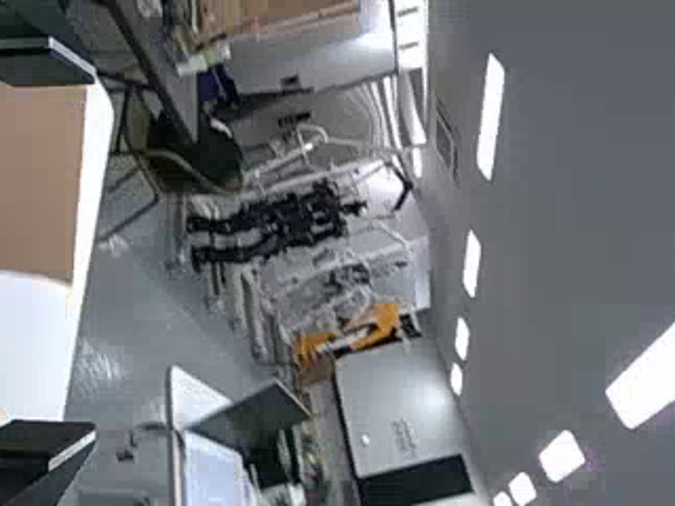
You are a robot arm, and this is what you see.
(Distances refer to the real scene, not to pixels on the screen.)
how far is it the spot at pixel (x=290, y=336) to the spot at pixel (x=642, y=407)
4.17 metres.

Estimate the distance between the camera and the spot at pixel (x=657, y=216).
2.37 metres.

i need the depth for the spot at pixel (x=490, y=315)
5.88 metres.

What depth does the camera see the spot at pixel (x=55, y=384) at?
0.49 metres.

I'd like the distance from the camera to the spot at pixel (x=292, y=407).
1.16 metres.

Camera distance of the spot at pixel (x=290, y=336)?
6.22 metres.

